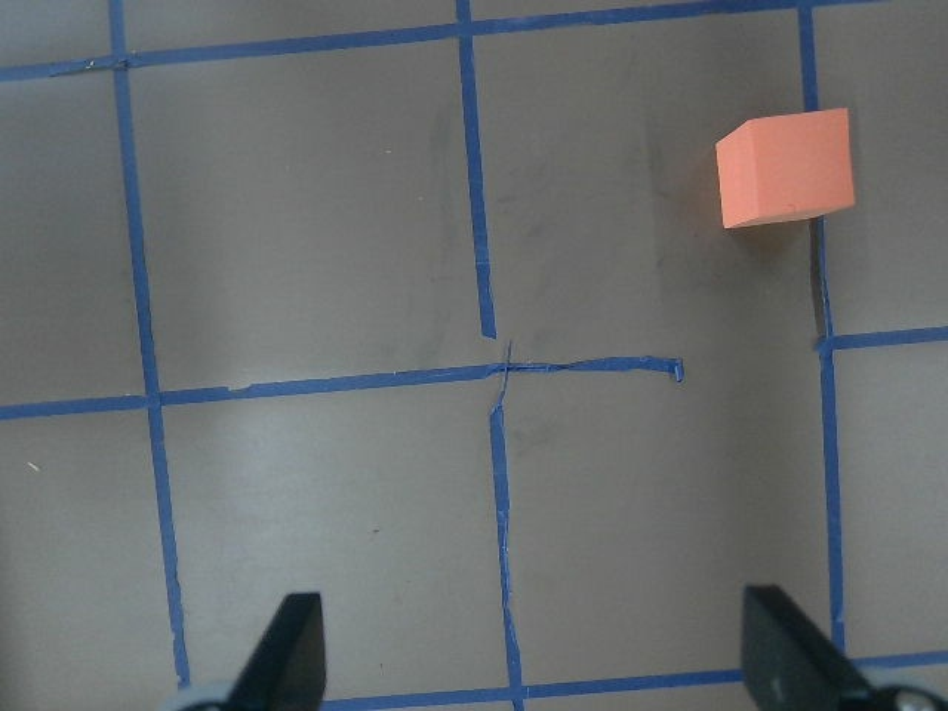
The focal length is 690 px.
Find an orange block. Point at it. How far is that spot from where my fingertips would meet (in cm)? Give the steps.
Where the fingertips would meet: at (528, 605), depth ≈ 16.0 cm
Orange block: at (785, 166), depth ≈ 42.1 cm
Forward = object depth − fingertip depth = 42.1 − 16.0 = 26.1 cm
Right of the fingertips ≈ 17.8 cm
Down from the fingertips ≈ -17.5 cm
Total distance = √(forward² + right² + down²) = √(26.1² + 17.8² + (-17.5)²) = 36.1 cm
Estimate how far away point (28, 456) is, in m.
0.498
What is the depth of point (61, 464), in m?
0.498
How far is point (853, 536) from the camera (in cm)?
49.7
